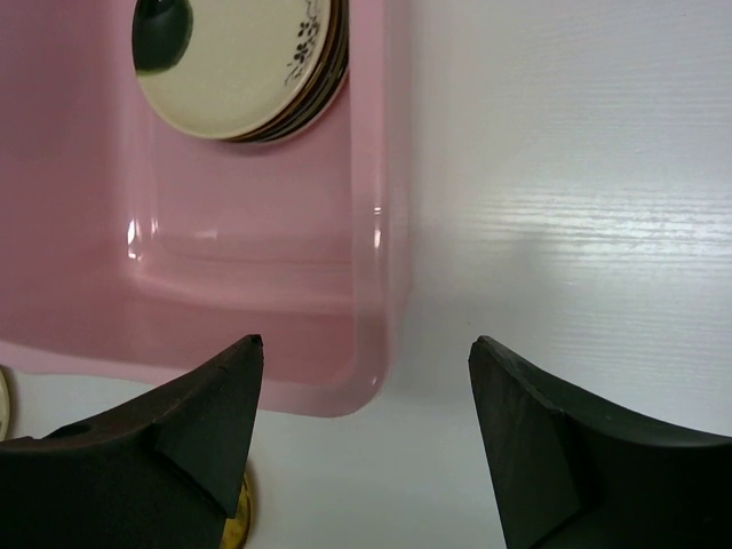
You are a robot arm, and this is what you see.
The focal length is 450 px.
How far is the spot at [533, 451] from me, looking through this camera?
About 9.4 centimetres
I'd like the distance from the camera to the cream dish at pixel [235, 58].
About 29.6 centimetres
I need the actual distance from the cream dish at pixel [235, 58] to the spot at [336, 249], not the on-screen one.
About 14.6 centimetres
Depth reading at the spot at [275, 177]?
About 35.3 centimetres
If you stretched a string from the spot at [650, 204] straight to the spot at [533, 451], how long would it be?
About 24.2 centimetres
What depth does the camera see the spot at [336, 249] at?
About 34.0 centimetres
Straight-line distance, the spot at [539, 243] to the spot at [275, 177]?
About 20.3 centimetres
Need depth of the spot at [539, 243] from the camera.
About 29.7 centimetres
